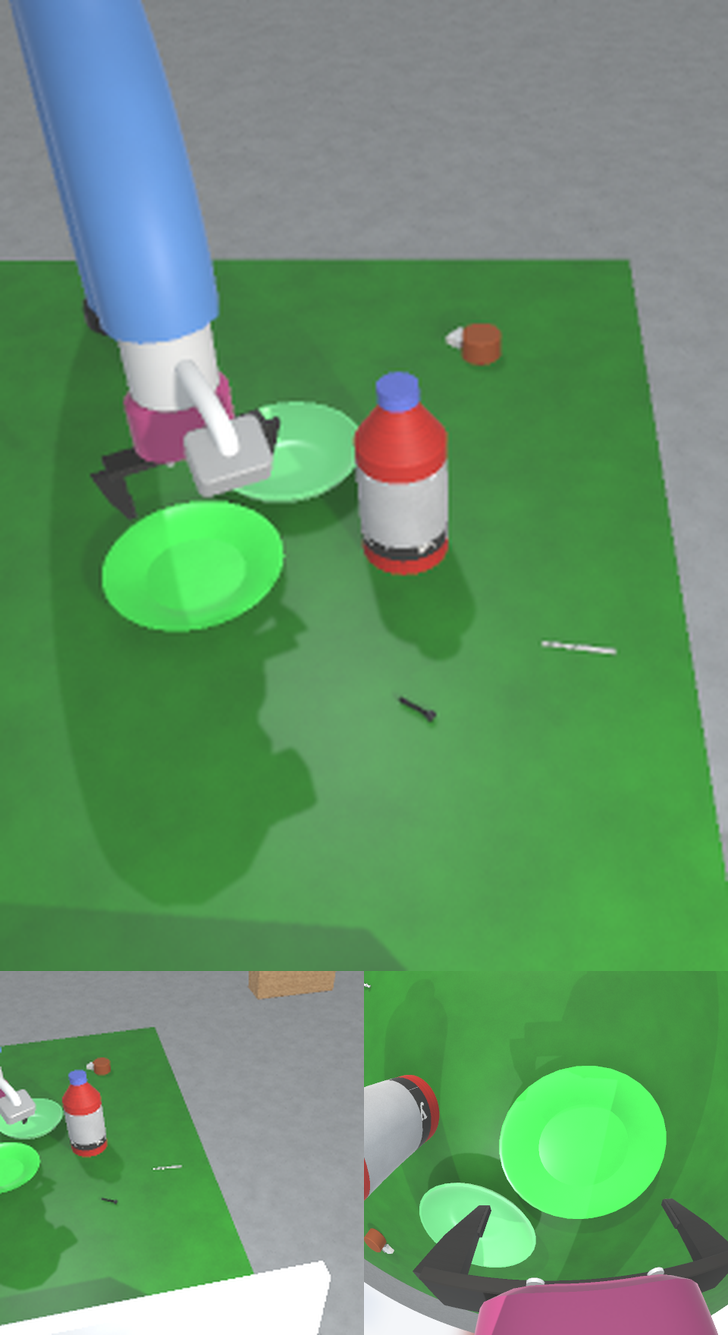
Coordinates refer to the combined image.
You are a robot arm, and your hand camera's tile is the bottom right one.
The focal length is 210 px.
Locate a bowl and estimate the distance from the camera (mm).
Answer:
(499, 1232), 229 mm

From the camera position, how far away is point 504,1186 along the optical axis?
0.203 m

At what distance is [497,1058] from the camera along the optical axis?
0.149 meters

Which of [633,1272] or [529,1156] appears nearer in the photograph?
[529,1156]

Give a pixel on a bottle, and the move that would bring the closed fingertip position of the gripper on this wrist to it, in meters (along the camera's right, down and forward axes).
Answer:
(368, 1139), offset (-0.116, -0.035, -0.015)

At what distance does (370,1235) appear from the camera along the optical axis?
0.247 metres

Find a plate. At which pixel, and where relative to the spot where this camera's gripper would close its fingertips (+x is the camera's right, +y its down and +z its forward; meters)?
(582,1142), offset (0.014, -0.037, 0.071)

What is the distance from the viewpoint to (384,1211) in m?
0.237

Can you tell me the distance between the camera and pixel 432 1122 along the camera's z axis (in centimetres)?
16.1

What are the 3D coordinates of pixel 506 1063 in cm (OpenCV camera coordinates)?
(-3.1, -6.9, 15.1)

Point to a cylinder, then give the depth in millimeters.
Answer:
(374, 1240), 246 millimeters

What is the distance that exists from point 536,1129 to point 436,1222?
0.540 ft

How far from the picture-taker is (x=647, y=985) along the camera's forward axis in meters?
0.114

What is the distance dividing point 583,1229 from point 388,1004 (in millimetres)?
314

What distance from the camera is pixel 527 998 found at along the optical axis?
0.416 ft

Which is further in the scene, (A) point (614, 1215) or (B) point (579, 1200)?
(A) point (614, 1215)

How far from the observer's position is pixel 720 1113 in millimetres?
157

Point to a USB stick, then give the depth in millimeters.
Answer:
(388, 1249), 274 millimeters

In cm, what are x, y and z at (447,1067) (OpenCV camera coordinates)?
(-8.3, -7.1, 15.2)

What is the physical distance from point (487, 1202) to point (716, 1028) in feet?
0.935

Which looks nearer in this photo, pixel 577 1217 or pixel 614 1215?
pixel 577 1217

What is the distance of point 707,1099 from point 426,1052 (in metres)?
0.260
